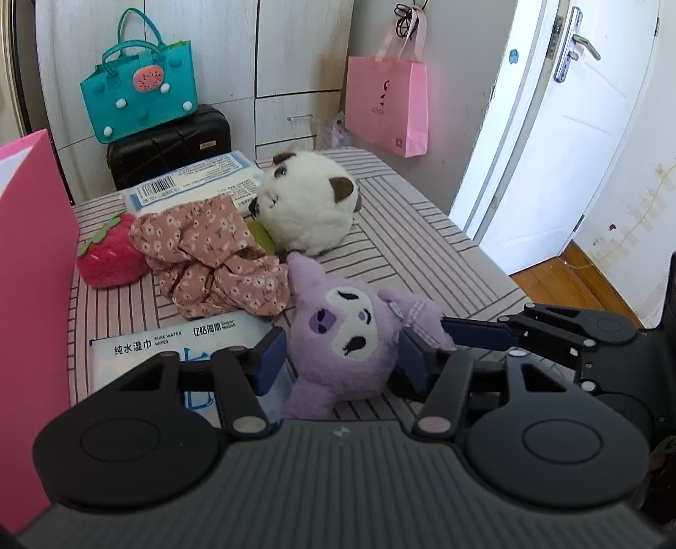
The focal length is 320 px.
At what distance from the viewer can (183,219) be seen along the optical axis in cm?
17.1

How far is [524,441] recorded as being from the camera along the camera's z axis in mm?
46

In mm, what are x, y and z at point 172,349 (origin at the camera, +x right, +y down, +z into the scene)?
(-95, 50, 156)

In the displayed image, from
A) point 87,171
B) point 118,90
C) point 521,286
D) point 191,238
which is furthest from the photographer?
point 521,286

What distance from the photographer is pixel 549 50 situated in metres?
0.47

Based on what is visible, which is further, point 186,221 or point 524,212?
point 524,212

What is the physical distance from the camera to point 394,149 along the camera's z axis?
779mm

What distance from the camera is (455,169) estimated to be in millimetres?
709

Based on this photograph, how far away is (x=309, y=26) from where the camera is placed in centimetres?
80.5

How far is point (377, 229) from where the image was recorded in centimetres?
27.6

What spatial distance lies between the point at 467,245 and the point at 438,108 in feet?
1.84

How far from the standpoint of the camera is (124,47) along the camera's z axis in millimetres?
390

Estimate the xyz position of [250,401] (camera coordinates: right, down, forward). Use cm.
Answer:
(-2.1, 3.4, 6.8)

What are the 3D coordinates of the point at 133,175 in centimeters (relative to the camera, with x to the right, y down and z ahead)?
(-51.6, -21.4, 64.6)

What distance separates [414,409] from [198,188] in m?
0.24

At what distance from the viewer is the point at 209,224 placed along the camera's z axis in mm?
173

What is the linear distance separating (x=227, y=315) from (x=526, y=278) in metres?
1.35

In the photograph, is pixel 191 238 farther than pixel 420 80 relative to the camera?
No

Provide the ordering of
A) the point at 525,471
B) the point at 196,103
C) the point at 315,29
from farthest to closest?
the point at 315,29 > the point at 196,103 > the point at 525,471

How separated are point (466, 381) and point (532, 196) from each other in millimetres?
952

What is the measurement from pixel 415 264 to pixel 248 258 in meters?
0.13

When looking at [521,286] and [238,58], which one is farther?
[521,286]

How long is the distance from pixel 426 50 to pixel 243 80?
55.6cm
